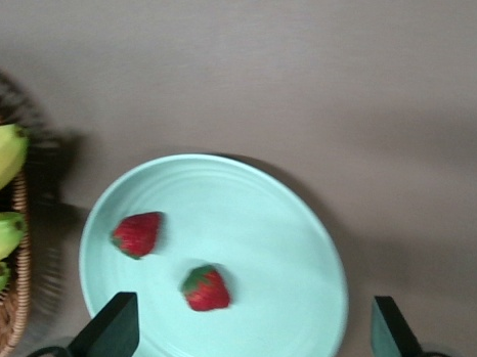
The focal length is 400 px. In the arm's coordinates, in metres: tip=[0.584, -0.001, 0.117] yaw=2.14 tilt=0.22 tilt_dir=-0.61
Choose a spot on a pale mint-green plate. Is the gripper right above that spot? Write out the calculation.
Pale mint-green plate: pixel (253, 353)
Spot straight below the gripper: (298, 231)
Gap right in the picture ≈ -0.036 m
Gap up in the picture ≈ -0.103 m
Picture right, in the arm's axes = (cos(yaw), sin(yaw)) = (cos(2.14), sin(2.14)) = (-0.539, 0.842)
Picture up, in the arm's axes = (-sin(yaw), cos(yaw)) = (-0.842, -0.539)
Move = gap right * picture right + gap up * picture up = -0.036 * (-0.539, 0.842) + (-0.103) * (-0.842, -0.539) = (0.106, 0.025) m
Target = tip + move = (0.584, -0.001) + (0.106, 0.025) = (0.690, 0.024) m
Distance to move = sqrt(0.106^2 + 0.025^2) = 0.109 m
Lined up (within 0.02 m)? 0.109 >= 0.02, so no
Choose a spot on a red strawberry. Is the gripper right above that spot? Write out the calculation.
Red strawberry: pixel (206, 292)
Spot straight below the gripper: (298, 231)
Gap right in the picture ≈ -0.062 m
Gap up in the picture ≈ -0.041 m
Picture right, in the arm's axes = (cos(yaw), sin(yaw)) = (cos(2.14), sin(2.14)) = (-0.539, 0.842)
Picture up, in the arm's axes = (-sin(yaw), cos(yaw)) = (-0.842, -0.539)
Move = gap right * picture right + gap up * picture up = -0.062 * (-0.539, 0.842) + (-0.041) * (-0.842, -0.539) = (0.068, -0.030) m
Target = tip + move = (0.584, -0.001) + (0.068, -0.030) = (0.652, -0.031) m
Distance to move = sqrt(0.068^2 + (-0.030)^2) = 0.074 m
Lined up (within 0.02 m)? 0.074 >= 0.02, so no
